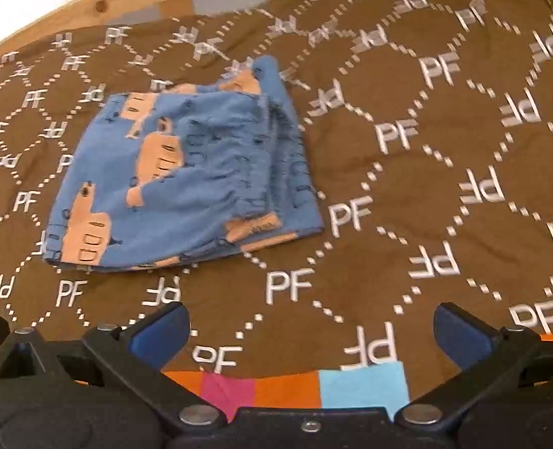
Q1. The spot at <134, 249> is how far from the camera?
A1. roughly 28.6 cm

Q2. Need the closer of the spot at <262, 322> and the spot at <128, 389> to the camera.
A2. the spot at <128, 389>

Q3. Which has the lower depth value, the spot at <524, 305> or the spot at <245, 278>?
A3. the spot at <524, 305>

